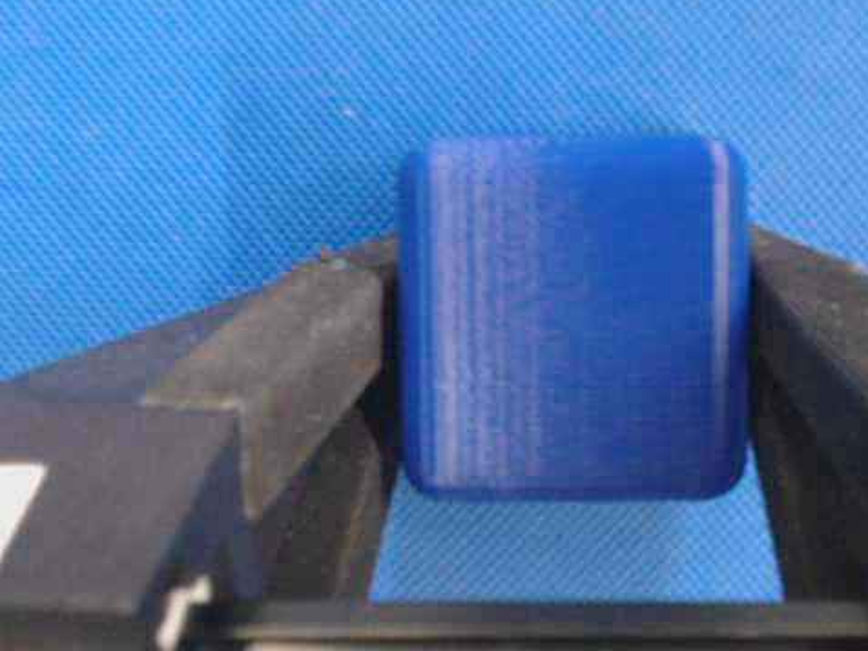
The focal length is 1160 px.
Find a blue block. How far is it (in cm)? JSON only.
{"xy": [573, 316], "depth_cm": 12.9}
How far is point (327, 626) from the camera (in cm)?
8.1
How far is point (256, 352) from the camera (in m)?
0.106
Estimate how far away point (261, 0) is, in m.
0.167
